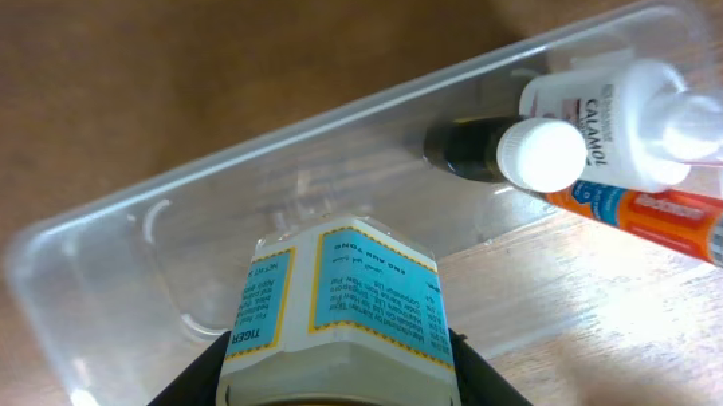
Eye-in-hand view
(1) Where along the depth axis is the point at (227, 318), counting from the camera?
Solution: 298 mm
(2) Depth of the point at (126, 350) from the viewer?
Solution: 294 mm
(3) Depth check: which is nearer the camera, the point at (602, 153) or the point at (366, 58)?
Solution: the point at (602, 153)
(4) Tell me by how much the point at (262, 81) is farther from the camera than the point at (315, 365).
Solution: 205 mm
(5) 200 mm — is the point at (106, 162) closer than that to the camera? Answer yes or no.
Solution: no
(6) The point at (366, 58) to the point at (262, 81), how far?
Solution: 68 mm
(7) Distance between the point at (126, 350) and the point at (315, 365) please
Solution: 287 mm
